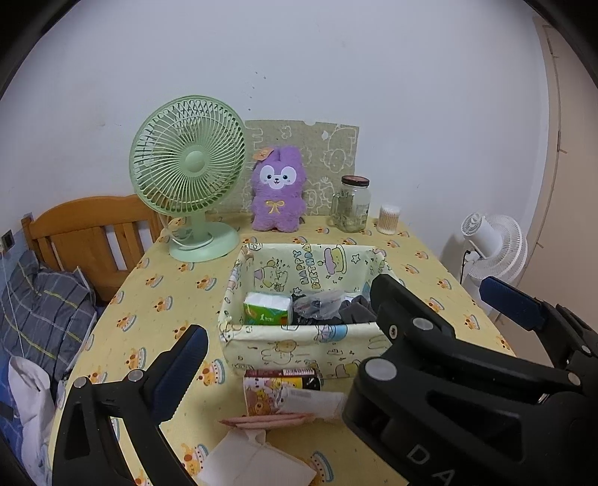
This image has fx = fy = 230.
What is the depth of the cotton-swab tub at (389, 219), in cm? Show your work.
True span ~ 8.3 cm
Opposite edges: (385, 234), (391, 204)
Span in pixels = sqrt((391 - 385)**2 + (234 - 204)**2) = 31 px
Distance = focal length * true span / span in pixels = 230 * 8.3 / 31 = 61.6 cm
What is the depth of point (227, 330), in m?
0.183
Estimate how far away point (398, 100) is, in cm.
51.2
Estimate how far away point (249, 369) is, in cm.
21.4
